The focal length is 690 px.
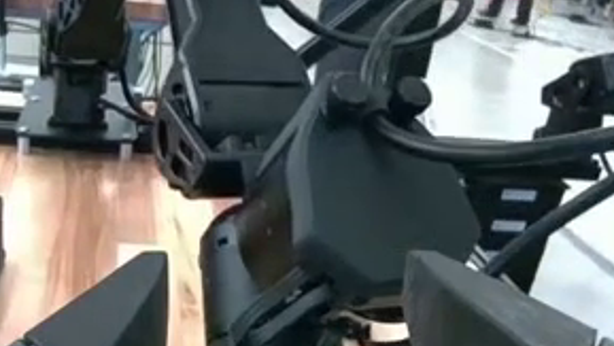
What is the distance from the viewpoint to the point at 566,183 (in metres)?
0.909

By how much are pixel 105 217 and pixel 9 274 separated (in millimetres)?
123

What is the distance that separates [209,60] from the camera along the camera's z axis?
330 millimetres

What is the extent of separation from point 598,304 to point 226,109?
2434 millimetres

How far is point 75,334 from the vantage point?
72mm

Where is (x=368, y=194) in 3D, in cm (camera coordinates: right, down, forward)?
(2.1, 0.7, 24.9)

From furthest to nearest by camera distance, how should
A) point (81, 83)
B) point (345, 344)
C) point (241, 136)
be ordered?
point (81, 83) → point (241, 136) → point (345, 344)

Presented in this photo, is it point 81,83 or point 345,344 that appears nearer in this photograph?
point 345,344

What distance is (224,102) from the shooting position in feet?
1.044

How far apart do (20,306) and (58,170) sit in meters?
0.245

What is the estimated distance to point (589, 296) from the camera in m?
2.524

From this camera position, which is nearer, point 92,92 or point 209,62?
point 209,62

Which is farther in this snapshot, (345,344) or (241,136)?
(241,136)

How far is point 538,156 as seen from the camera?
9.82 inches

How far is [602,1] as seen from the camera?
4.923m

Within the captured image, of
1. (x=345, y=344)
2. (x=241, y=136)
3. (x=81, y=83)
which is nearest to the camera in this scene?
(x=345, y=344)

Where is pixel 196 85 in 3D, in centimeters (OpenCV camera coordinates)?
(-5.3, -4.1, 32.1)

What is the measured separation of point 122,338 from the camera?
7.3 centimetres

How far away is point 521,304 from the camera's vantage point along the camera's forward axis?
89 millimetres

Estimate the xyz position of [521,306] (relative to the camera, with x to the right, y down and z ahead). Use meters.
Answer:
(0.026, 0.017, 0.088)

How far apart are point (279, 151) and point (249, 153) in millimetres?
21

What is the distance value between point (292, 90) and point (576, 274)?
2568mm

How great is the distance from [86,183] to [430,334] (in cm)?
62.1
